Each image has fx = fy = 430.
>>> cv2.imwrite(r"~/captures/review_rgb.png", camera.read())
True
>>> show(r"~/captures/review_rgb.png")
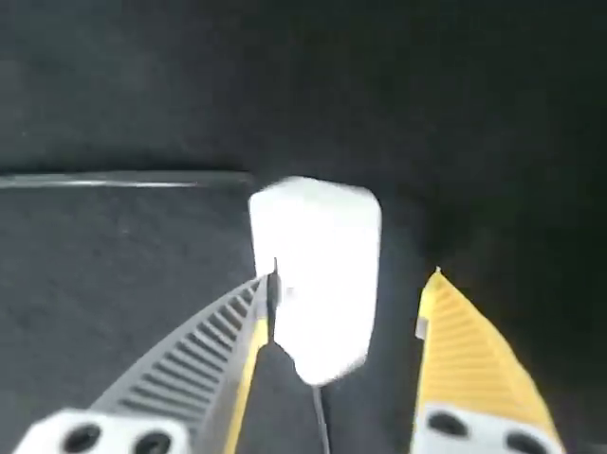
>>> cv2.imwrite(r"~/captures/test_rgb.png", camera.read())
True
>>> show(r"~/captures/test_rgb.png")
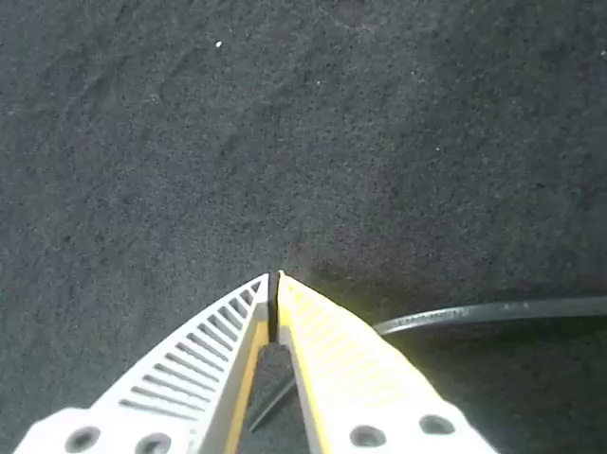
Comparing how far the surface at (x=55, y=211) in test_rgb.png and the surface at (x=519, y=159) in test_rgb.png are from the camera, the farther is the surface at (x=55, y=211) in test_rgb.png.
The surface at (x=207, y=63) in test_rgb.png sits 6 inches from the camera.
